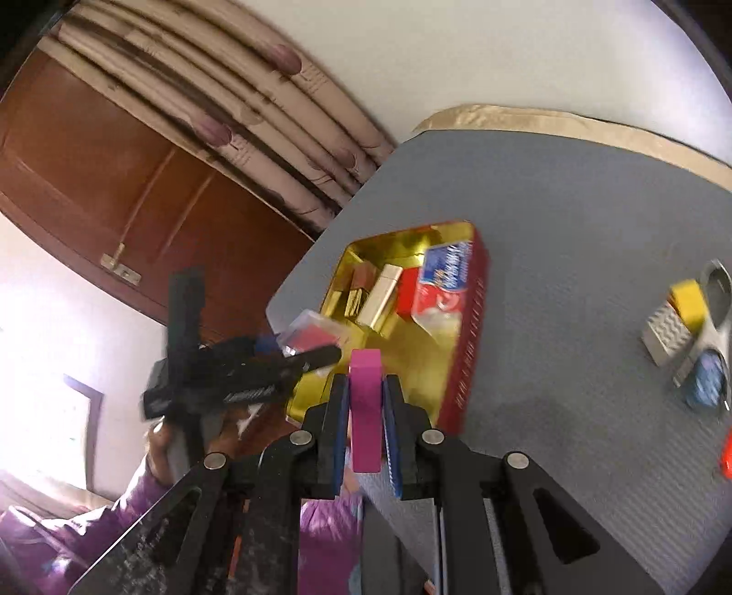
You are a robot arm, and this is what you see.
Input: depth of the point at (x=498, y=94)
Measure in mm. Tell me briefly.
Output: The point at (x=498, y=94) sits 369 mm from the camera.
Input: How far off is the point at (x=487, y=102) from whoever took this picture, in mm? Tell me briefly.
Output: The point at (x=487, y=102) sits 408 mm from the camera.
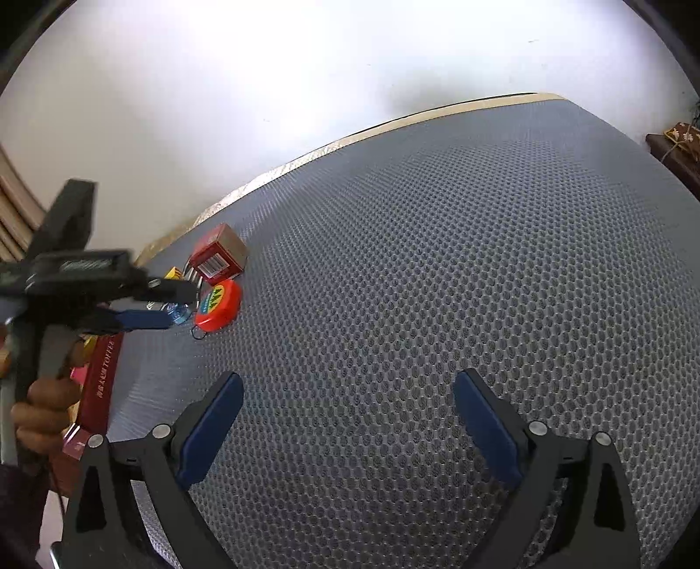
Input: depth of the point at (x=376, y=146)
Measure in mm. Tell me briefly.
Output: The point at (x=376, y=146) sits 376 mm from the camera.
Input: How far off is the point at (x=175, y=334) from whoever took this picture, in mm? Tell me briefly.
Output: The point at (x=175, y=334) sits 304 mm from the camera.
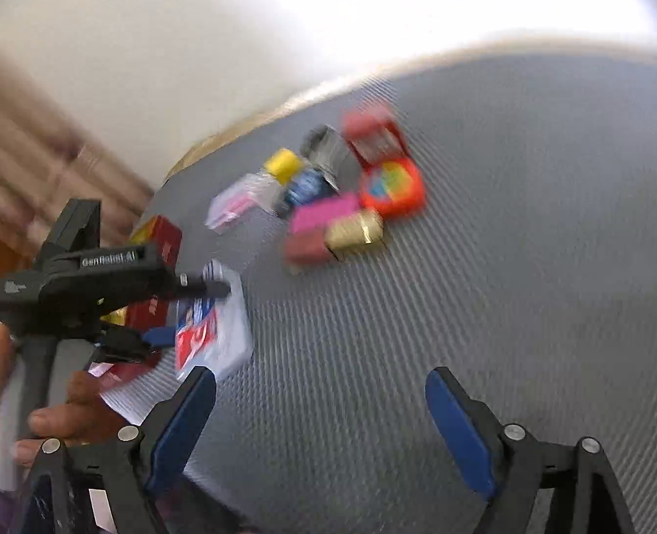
Input: depth of the point at (x=421, y=178)
Measure in mm. Tell me briefly.
Output: The point at (x=421, y=178) sits 231 mm from the camera.
Input: How far off is the point at (x=322, y=337) from whoever took this picture, in mm? Tell me briefly.
Output: The point at (x=322, y=337) sits 203 mm from the camera.
